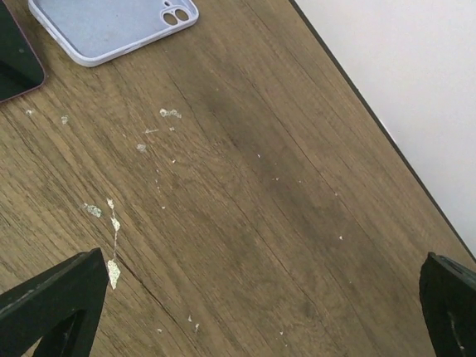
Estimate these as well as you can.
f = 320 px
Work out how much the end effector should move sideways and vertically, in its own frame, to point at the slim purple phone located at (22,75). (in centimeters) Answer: Shift 19.0 cm to the left and 2.4 cm up.
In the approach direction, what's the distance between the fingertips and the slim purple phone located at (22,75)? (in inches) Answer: Estimated 7.0 in.
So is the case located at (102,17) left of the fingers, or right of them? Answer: For the case located at (102,17), it's left.
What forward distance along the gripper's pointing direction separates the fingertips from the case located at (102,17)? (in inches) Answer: 10.2 in forward.
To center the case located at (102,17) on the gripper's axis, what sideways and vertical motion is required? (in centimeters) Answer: The sideways and vertical offset from the gripper's axis to the case located at (102,17) is 15.9 cm to the left and 6.4 cm up.
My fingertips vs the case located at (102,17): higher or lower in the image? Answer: The fingertips are lower in the image.
